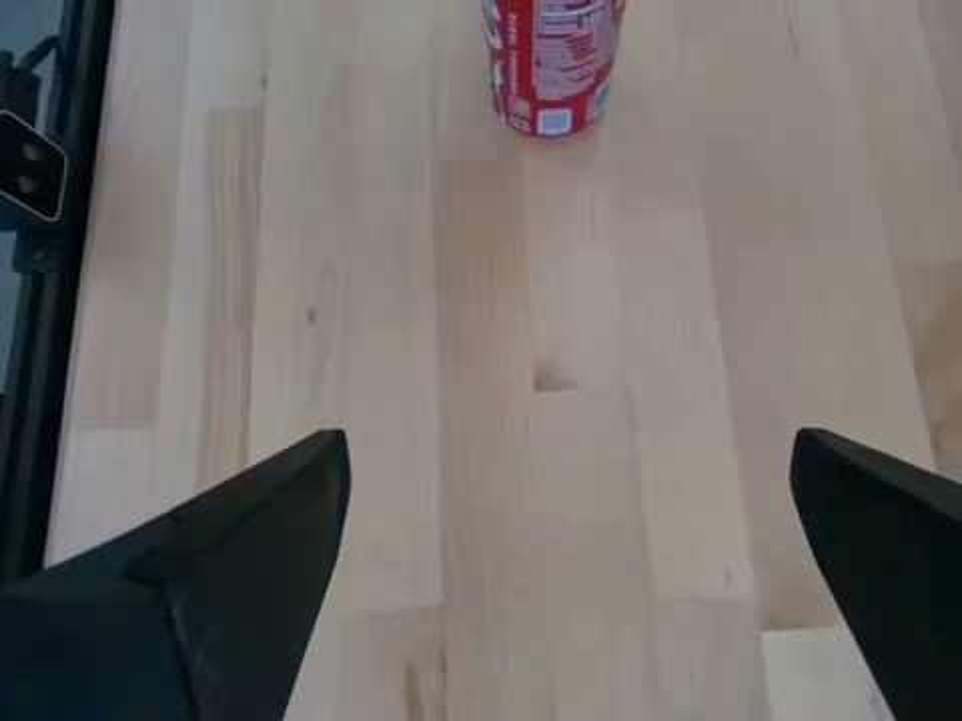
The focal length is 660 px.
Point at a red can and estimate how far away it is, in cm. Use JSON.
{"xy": [550, 37], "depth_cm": 27.8}
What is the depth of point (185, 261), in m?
0.342
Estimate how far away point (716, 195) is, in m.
0.346
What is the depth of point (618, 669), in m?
0.288
